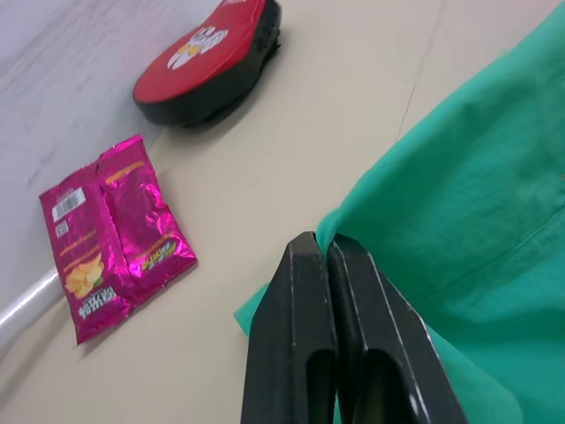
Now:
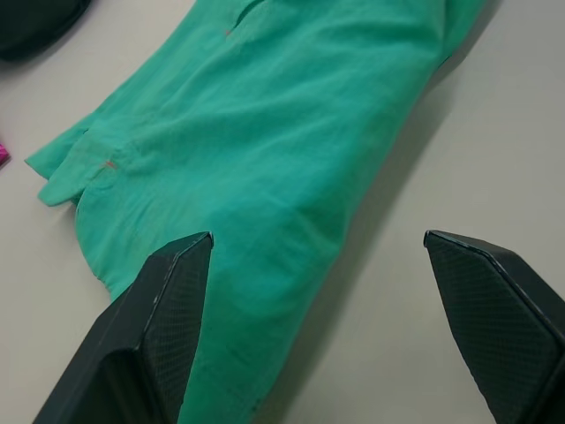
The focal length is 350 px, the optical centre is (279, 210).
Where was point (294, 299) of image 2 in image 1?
out of view
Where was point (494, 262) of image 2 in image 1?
on the gripper
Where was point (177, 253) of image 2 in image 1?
on the gripper
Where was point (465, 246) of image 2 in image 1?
on the gripper
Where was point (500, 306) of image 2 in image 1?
on the gripper
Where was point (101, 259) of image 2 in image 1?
out of view
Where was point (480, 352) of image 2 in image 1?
on the gripper
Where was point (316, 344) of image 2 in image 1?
out of view
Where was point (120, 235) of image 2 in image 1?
out of view
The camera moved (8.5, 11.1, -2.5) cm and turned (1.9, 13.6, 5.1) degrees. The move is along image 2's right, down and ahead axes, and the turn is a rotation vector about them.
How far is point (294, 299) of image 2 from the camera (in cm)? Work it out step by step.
Same point in image 1: out of view, so can't triangulate
Estimated depth ≈ 11.4 cm
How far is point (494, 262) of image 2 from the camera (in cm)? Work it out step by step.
Same point in image 1: it moves with the camera, so can't triangulate
Estimated depth ≈ 7.3 cm
